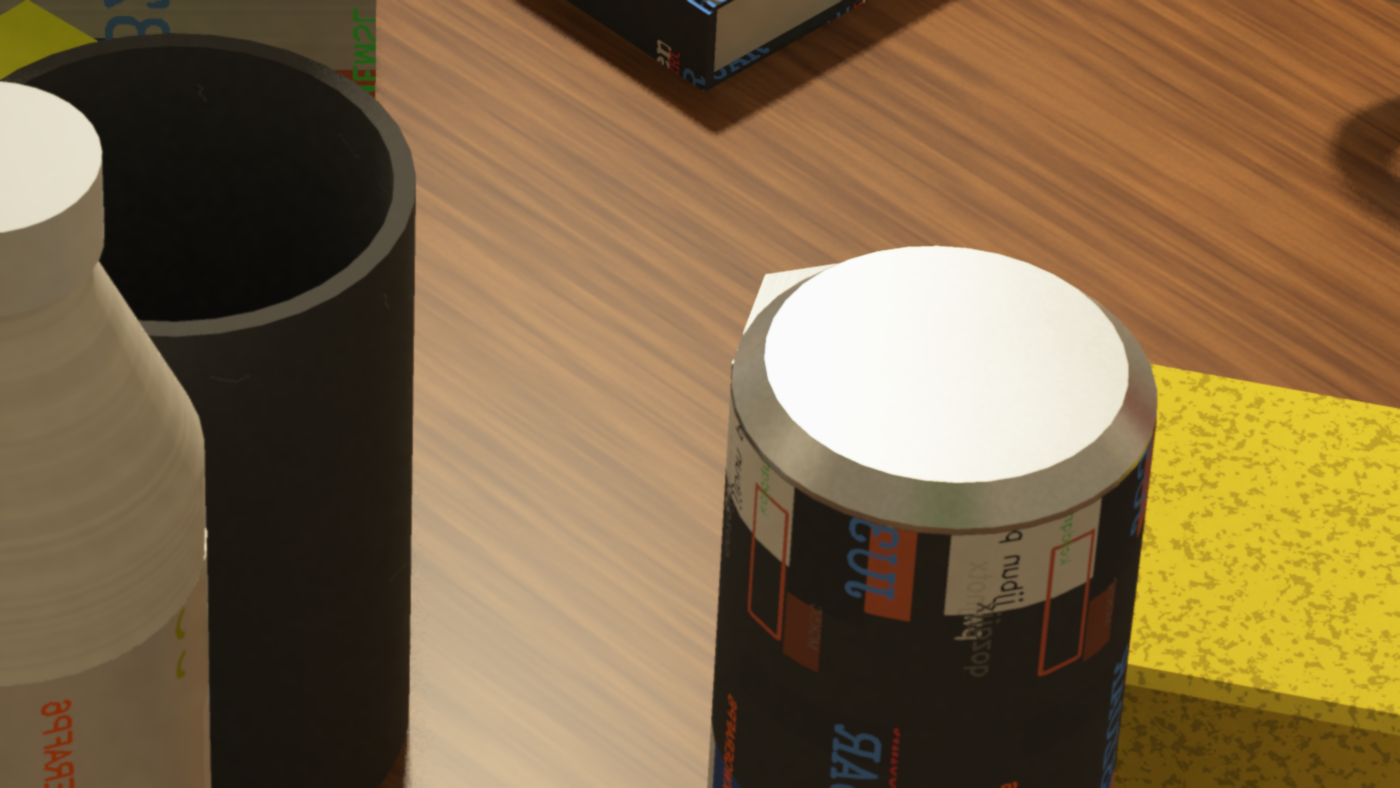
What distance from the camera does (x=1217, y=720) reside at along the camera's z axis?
0.831 meters

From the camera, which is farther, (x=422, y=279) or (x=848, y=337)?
(x=422, y=279)

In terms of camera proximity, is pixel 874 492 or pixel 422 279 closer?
pixel 874 492

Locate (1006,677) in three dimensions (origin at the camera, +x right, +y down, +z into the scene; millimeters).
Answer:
(38, 35, 735)

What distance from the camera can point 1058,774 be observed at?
752 millimetres

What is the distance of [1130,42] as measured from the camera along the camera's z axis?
1008mm

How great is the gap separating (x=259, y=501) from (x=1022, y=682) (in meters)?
0.125

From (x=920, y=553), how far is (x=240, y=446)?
4.76 inches

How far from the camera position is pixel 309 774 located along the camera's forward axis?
0.848 meters

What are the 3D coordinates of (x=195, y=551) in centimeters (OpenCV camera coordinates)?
(-6.4, 2.0, 75.5)

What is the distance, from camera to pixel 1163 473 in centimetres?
86.2

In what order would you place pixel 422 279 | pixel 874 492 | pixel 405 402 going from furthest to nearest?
1. pixel 422 279
2. pixel 405 402
3. pixel 874 492

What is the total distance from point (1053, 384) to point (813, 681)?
4.8 centimetres

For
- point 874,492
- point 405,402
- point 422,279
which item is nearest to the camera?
point 874,492

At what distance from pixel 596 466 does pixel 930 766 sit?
0.611ft

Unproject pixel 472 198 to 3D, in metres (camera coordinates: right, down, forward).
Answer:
(-0.037, -0.032, 0.969)

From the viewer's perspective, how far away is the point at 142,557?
74.1 cm

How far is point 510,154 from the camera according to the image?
978 mm

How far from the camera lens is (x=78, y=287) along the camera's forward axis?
2.392 ft

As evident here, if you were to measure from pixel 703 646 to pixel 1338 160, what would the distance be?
0.162 m

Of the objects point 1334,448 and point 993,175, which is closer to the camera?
point 1334,448

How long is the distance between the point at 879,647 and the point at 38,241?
11.4 centimetres

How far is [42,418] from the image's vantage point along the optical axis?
0.728m
